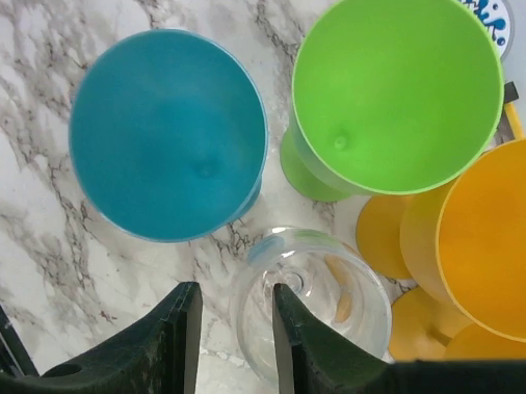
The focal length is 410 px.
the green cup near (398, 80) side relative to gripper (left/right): right
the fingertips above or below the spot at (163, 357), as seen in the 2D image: above
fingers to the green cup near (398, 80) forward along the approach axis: 4.6 in
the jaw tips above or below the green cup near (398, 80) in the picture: below
